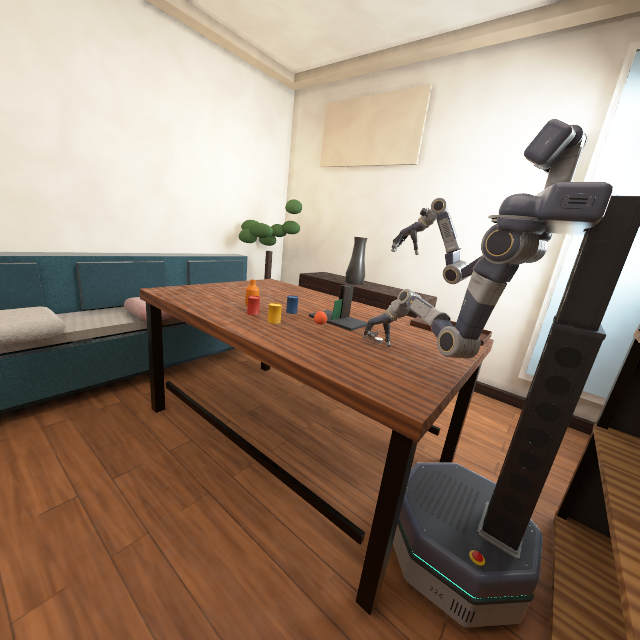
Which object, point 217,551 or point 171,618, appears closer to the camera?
point 171,618

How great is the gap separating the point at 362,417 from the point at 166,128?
109.26 inches

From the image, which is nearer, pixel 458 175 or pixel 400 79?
pixel 458 175

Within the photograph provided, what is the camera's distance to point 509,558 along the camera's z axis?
1.002 metres

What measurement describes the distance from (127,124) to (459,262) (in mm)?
2590

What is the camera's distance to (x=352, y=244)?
127.70 inches

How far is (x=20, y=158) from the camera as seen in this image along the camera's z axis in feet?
6.286

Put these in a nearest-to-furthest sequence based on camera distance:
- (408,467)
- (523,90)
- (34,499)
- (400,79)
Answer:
(408,467), (34,499), (523,90), (400,79)

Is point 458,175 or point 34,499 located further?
point 458,175

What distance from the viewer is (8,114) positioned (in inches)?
72.06

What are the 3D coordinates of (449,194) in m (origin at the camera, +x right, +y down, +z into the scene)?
(1.102, -1.068, 2.580)

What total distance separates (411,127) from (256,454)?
2.845 meters

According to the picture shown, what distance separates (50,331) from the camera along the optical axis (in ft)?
5.314

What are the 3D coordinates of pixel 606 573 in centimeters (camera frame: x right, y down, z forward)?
(113.0, 100.0, 119.6)

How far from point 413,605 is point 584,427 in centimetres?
200.1

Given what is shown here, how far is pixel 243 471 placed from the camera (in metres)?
1.538

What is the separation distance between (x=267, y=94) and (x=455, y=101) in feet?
6.124

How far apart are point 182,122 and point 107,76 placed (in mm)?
556

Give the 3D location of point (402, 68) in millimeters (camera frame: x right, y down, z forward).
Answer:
(721, -2199, 2651)

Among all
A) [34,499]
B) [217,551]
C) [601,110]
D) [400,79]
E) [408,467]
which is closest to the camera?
[408,467]

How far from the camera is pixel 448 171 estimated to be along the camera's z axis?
2.556m

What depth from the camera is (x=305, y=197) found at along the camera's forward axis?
3.531m

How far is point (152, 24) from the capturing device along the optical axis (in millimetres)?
2251
